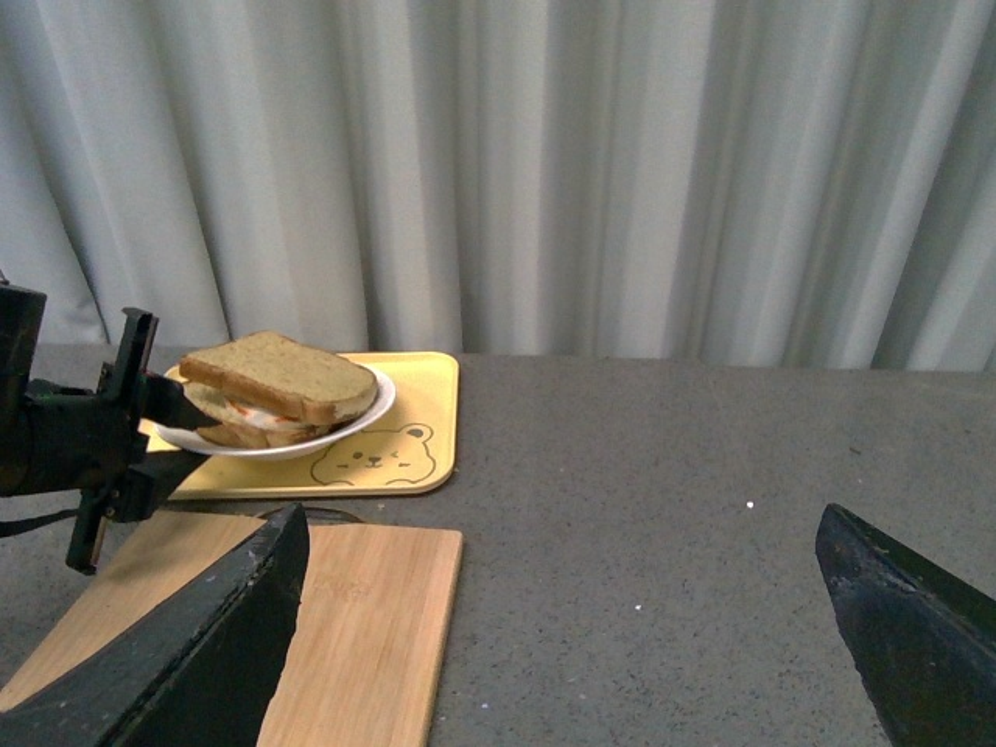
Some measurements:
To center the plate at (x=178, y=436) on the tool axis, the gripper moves 0.251 meters to the left and 0.200 meters down.
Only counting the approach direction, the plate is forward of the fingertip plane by 0.306 meters.
